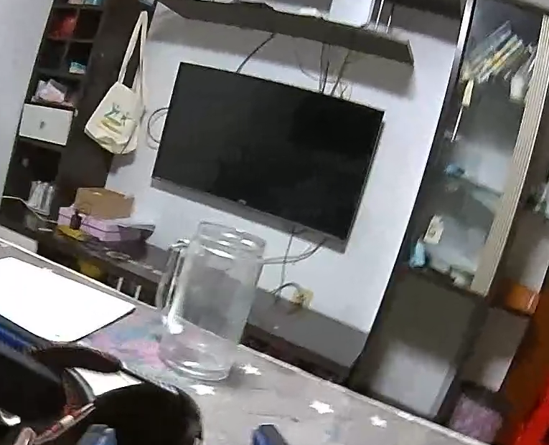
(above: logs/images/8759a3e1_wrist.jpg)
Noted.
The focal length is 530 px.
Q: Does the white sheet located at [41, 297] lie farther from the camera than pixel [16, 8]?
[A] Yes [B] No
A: [B] No
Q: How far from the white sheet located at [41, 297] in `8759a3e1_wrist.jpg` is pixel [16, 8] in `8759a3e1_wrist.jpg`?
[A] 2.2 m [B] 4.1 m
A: [A] 2.2 m
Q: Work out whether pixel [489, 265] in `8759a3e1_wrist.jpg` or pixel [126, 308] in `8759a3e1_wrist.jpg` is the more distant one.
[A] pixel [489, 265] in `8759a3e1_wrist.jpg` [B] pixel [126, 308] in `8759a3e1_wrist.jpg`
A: [A] pixel [489, 265] in `8759a3e1_wrist.jpg`
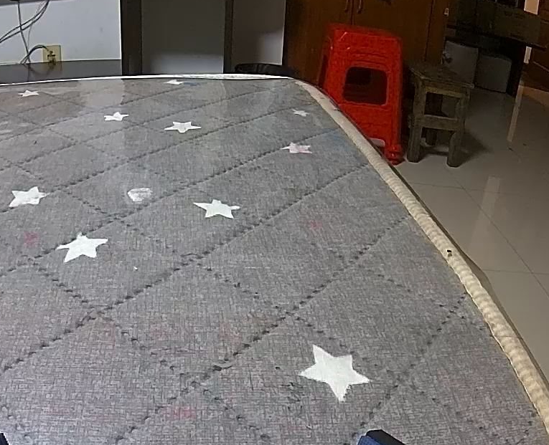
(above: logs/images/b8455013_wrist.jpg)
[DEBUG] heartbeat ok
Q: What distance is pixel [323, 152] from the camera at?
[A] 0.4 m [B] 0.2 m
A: [A] 0.4 m
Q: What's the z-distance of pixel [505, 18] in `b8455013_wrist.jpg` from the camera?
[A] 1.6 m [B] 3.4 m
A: [B] 3.4 m
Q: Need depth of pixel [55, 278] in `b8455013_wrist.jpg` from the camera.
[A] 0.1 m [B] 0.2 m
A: [B] 0.2 m
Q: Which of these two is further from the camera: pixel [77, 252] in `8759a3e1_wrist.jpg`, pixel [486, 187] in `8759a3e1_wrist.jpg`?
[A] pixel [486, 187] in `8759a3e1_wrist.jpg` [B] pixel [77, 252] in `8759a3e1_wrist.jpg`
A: [B] pixel [77, 252] in `8759a3e1_wrist.jpg`
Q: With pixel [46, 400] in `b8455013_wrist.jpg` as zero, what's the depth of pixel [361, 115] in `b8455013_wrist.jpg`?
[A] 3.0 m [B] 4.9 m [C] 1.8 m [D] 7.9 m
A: [C] 1.8 m
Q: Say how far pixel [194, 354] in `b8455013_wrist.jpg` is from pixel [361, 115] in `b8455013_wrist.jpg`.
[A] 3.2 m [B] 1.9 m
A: [B] 1.9 m
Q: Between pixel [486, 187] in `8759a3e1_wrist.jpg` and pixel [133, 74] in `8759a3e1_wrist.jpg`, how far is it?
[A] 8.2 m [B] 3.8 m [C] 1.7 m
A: [C] 1.7 m
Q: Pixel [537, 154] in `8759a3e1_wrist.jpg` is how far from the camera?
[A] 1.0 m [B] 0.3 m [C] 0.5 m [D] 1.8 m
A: [D] 1.8 m
